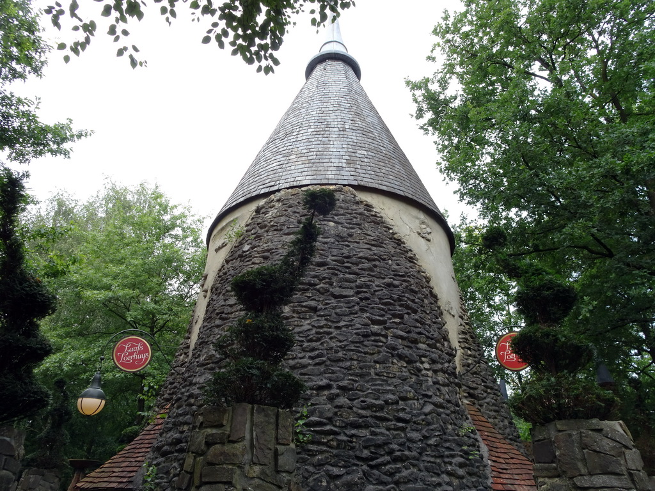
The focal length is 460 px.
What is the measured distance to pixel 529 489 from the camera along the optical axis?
6.13 meters

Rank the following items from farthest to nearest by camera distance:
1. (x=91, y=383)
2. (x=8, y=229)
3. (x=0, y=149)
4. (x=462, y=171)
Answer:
(x=462, y=171) → (x=0, y=149) → (x=91, y=383) → (x=8, y=229)

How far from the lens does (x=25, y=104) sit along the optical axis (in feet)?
31.9

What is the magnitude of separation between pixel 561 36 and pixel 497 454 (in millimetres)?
10239

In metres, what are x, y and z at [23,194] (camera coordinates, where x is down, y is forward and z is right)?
(-0.78, 7.11, -4.66)

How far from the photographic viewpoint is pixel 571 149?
34.5 ft

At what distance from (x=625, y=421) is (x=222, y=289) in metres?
9.62

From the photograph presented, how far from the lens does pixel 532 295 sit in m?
5.82

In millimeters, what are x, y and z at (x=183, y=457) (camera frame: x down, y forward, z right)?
(2702, 5902, -1830)

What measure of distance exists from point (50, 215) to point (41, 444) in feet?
38.6

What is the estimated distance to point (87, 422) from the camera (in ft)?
54.9

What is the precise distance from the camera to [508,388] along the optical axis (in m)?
21.0

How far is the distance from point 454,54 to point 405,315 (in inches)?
419

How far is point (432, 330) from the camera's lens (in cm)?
683

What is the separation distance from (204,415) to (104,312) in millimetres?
12760

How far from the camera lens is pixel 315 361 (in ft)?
19.6

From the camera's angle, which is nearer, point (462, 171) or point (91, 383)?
point (91, 383)

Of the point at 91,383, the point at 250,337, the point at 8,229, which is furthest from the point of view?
the point at 91,383

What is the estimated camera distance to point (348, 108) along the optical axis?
10.1 metres

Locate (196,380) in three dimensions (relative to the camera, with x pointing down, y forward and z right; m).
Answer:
(1.90, 6.54, -1.85)

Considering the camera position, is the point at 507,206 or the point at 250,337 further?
the point at 507,206

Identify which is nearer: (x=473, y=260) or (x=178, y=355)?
(x=178, y=355)

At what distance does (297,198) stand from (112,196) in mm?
15540
